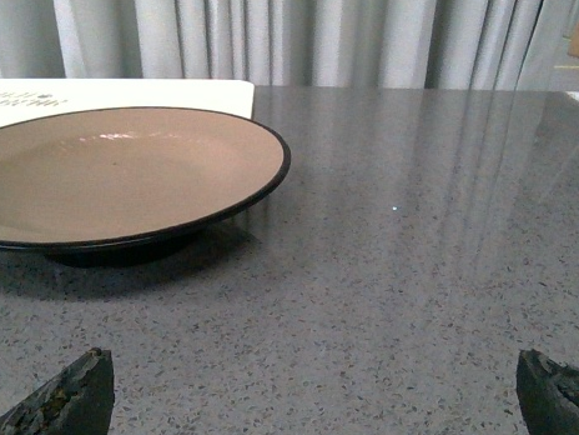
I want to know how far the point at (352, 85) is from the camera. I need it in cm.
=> Roughly 73.4 cm from the viewpoint.
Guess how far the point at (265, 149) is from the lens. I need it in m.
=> I'd estimate 0.337 m.
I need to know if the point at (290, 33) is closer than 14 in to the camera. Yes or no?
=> no
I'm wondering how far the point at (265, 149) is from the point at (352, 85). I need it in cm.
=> 43.5 cm or so.
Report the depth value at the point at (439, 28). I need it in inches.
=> Depth: 27.8 in.
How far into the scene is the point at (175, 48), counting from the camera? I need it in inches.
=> Around 27.4 in.
